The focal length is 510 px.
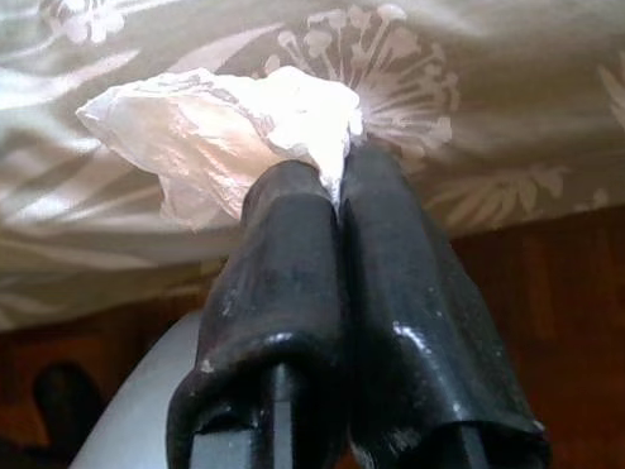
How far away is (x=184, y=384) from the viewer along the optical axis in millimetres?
70

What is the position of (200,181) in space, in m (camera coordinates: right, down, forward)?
(-0.024, -0.011, 0.111)

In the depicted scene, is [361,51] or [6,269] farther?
[6,269]

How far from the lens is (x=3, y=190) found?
24.6 cm

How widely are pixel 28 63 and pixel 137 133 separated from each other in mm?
158

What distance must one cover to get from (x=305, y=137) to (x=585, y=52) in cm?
20.2

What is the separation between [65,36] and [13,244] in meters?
0.113

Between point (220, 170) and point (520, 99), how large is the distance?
7.46 inches

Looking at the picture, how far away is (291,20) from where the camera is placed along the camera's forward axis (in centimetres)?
22.6

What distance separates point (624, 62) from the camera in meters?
0.236

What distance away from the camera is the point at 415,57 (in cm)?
22.9

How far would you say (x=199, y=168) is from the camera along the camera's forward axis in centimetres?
10.9

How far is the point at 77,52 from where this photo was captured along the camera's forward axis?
22.8cm

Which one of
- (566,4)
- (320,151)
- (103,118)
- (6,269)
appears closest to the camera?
(320,151)

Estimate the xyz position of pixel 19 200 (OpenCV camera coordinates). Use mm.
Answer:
(-144, -17, 250)

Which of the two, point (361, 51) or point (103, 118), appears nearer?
point (103, 118)

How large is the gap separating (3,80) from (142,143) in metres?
0.162

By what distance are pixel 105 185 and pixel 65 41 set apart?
6.7 cm

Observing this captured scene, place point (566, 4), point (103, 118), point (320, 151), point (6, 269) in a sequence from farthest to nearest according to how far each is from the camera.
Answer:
point (6, 269) > point (566, 4) > point (103, 118) > point (320, 151)

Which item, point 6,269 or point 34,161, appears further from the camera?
point 6,269

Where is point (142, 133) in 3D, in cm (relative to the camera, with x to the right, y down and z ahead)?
(-3.6, -2.1, 10.7)

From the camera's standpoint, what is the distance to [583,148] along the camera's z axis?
0.265 metres

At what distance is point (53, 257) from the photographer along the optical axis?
27.6 cm
